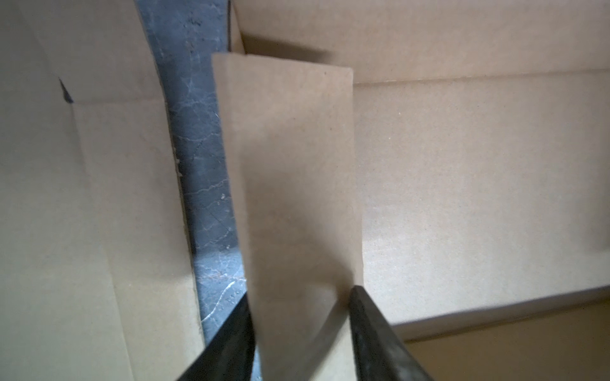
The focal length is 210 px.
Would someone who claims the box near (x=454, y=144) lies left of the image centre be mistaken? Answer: yes
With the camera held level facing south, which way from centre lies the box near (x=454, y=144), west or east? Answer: west
